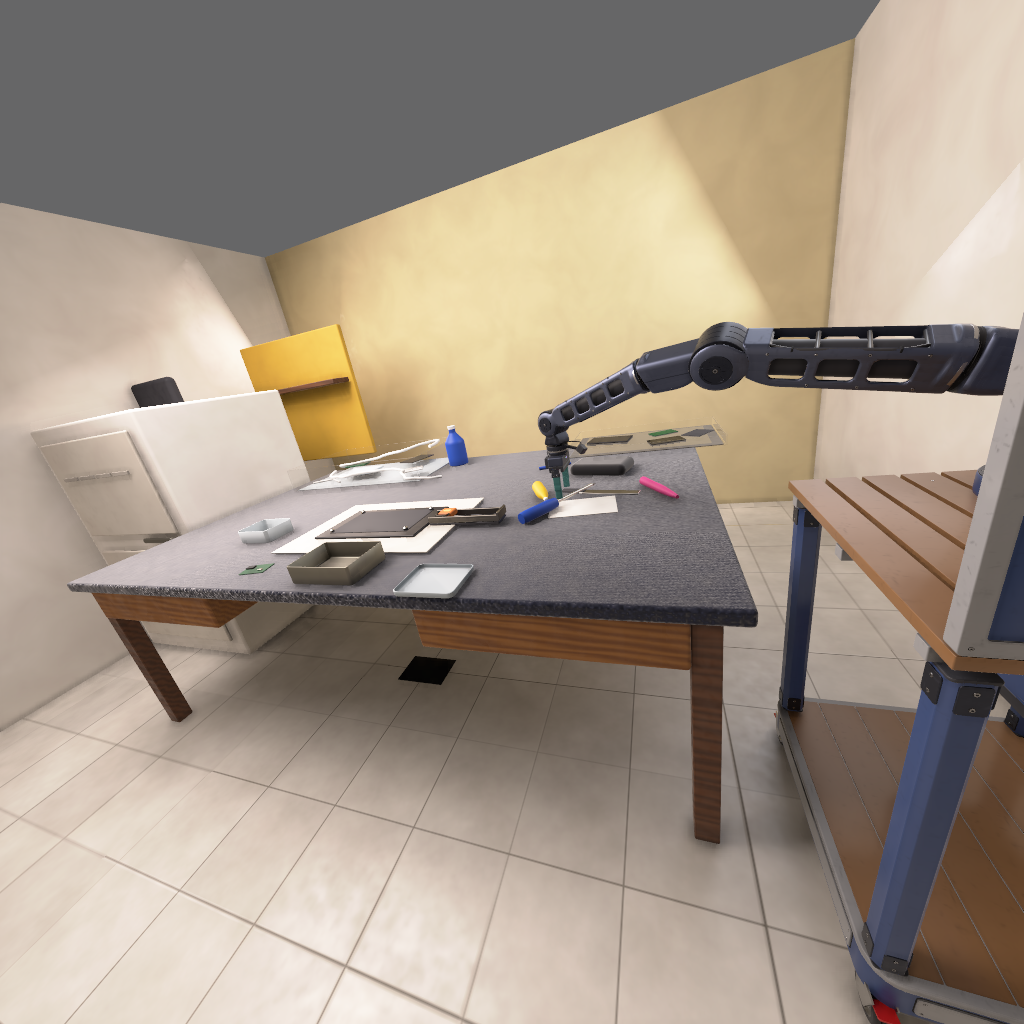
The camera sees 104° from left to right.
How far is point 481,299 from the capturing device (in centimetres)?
292.3

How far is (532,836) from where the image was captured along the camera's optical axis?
110.2 centimetres

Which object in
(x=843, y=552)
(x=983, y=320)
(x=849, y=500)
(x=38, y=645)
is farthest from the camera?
(x=38, y=645)

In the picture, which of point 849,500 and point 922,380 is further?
point 849,500

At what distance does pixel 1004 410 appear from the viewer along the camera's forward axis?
361mm

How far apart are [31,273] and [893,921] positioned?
3.918 metres

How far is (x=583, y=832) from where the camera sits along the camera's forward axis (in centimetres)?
108.9

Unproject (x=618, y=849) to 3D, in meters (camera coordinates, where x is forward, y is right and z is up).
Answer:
(1.039, 0.278, -0.882)

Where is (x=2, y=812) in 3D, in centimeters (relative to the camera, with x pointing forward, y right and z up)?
(147.9, -189.7, -111.9)

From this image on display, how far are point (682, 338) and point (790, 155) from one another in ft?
3.250

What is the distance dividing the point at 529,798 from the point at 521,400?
2589 mm

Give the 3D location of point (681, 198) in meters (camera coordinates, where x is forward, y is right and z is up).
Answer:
(2.355, 1.005, 1.859)

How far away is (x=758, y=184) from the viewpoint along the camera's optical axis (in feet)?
7.315

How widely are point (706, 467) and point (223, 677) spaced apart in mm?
3220

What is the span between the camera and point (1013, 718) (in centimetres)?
98.3

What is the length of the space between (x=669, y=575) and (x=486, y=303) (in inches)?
106.60

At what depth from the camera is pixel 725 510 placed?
9.282 feet

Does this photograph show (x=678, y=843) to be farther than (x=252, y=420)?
No

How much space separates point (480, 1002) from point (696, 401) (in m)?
2.937

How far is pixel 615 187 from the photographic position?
7.979 ft

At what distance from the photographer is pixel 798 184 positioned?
218.0 cm

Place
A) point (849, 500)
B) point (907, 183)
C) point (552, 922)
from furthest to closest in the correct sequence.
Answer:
point (907, 183) > point (552, 922) > point (849, 500)

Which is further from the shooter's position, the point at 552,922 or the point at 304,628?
the point at 304,628
